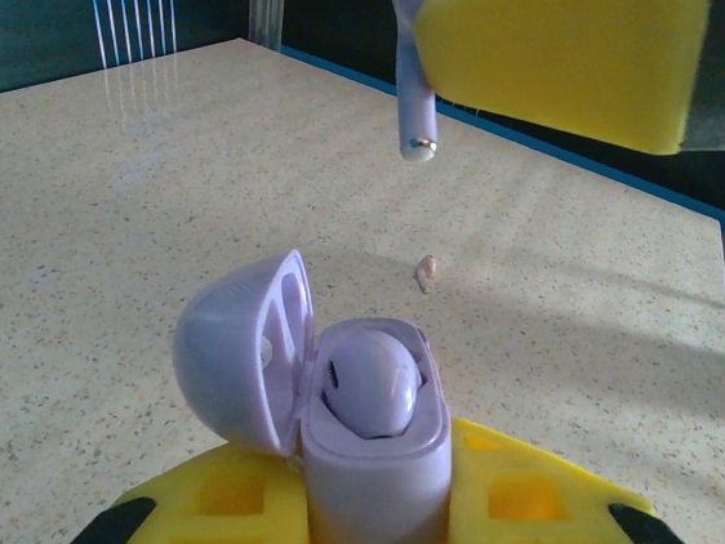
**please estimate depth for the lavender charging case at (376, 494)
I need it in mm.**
59 millimetres

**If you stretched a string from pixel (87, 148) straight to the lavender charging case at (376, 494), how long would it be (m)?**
0.487 metres

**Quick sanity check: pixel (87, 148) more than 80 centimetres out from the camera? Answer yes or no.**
no

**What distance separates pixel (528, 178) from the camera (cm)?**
56.4 centimetres

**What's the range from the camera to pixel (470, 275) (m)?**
0.408 metres

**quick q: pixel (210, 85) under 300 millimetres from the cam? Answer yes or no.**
no

